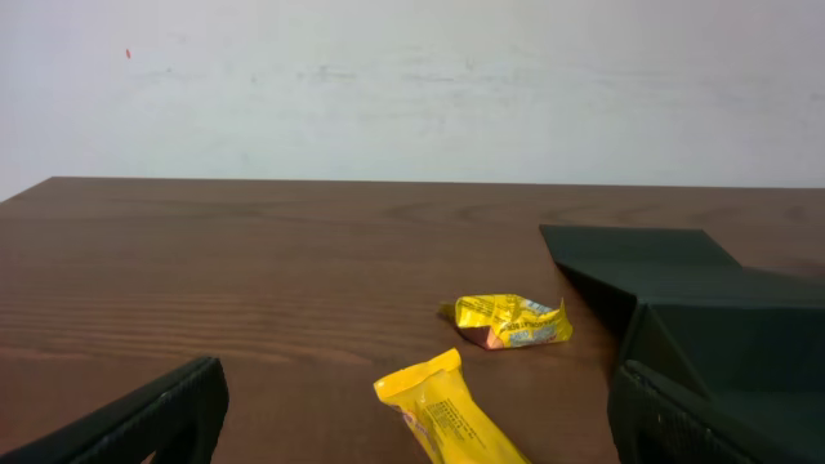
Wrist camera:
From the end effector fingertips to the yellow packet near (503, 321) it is 24.9 cm.
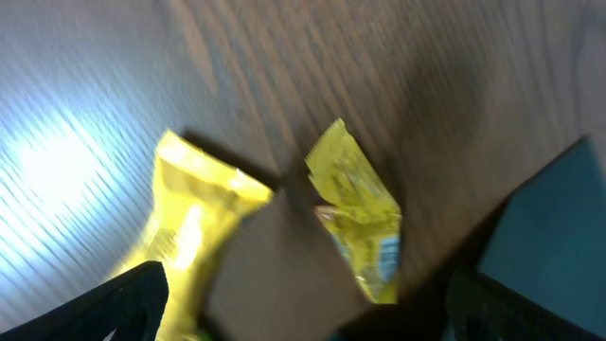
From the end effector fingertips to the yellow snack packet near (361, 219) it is 9.7 cm.
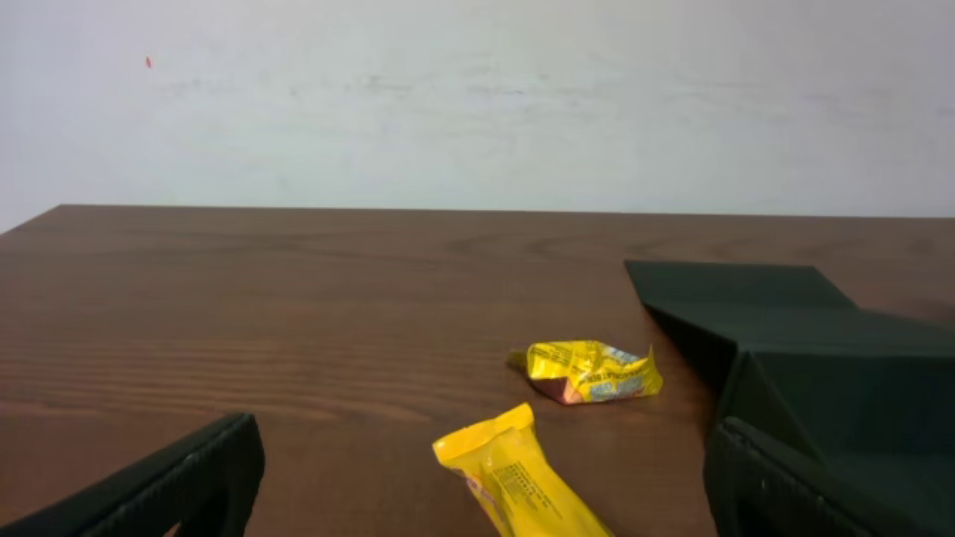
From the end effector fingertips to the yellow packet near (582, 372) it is 24.9 cm.
